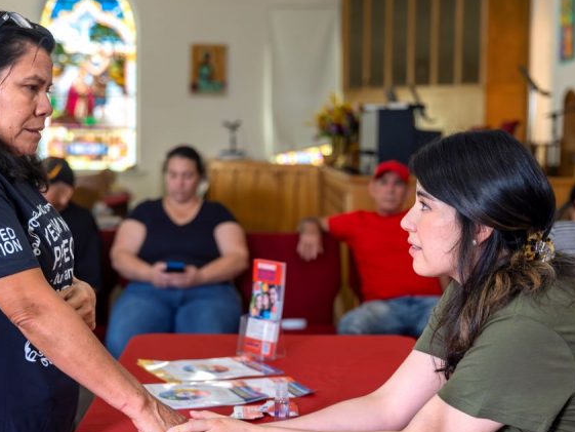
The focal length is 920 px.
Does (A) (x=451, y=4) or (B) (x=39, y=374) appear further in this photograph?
(A) (x=451, y=4)

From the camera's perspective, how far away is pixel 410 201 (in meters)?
5.15

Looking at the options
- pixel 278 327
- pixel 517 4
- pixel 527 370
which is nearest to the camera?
pixel 527 370

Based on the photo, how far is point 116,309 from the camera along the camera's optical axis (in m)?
4.02

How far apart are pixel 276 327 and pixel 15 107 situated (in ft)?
3.30

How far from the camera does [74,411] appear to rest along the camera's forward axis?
5.77 feet

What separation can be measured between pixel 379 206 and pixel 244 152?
7116 mm

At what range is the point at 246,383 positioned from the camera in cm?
213

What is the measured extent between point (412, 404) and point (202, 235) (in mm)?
2584

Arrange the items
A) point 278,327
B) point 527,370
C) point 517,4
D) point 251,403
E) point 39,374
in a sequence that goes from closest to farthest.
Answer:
point 527,370 → point 39,374 → point 251,403 → point 278,327 → point 517,4

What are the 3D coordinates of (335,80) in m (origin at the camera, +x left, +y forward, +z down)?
(-0.62, 11.83, -1.74)

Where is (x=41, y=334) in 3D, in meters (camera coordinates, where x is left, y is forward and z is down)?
(0.41, 1.53, 0.20)

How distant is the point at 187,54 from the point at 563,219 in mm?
7886

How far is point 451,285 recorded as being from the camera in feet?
5.66

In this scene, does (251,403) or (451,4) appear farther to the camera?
(451,4)

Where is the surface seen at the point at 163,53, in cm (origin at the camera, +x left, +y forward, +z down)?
(156, 1156, -204)

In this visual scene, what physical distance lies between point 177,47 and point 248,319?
31.1 feet

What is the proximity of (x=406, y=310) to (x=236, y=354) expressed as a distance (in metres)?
1.61

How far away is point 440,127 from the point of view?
35.4 feet

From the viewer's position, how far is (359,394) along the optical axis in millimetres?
2100

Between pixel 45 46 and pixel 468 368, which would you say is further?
pixel 45 46

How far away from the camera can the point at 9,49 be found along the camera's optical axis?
1.66 meters

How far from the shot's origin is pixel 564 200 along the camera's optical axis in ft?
17.9
